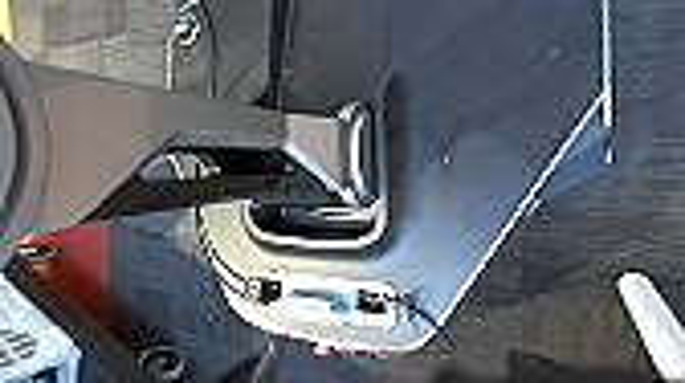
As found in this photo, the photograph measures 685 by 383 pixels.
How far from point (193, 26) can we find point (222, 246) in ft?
1.26

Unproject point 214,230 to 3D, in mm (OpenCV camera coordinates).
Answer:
(-194, 58, 583)

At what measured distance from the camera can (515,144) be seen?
38.9cm

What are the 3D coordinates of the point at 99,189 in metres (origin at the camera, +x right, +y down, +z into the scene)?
(-0.118, -0.003, 0.180)

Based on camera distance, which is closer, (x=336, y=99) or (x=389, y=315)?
(x=389, y=315)

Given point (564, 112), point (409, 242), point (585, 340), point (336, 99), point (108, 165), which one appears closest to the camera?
point (108, 165)

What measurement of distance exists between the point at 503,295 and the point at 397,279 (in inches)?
13.88

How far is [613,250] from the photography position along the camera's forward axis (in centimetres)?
59.9

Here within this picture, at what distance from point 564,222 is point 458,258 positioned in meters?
0.35

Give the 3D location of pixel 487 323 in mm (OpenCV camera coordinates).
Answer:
(302, 252, 694)

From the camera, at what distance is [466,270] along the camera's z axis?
406mm

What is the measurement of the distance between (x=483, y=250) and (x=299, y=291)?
0.25 m

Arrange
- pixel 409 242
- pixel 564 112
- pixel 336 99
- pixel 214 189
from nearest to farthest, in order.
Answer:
pixel 214 189 < pixel 564 112 < pixel 409 242 < pixel 336 99

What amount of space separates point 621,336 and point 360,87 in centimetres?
61.2

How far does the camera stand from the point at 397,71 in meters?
0.45

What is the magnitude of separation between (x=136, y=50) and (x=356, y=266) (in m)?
1.04

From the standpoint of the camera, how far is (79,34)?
3.976ft

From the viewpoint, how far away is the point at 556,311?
2.134 feet

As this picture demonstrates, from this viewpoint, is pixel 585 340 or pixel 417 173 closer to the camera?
pixel 417 173

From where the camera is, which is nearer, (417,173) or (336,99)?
(417,173)

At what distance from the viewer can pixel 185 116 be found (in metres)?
0.23

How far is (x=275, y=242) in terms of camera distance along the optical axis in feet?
1.65

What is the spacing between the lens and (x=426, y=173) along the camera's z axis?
432 mm
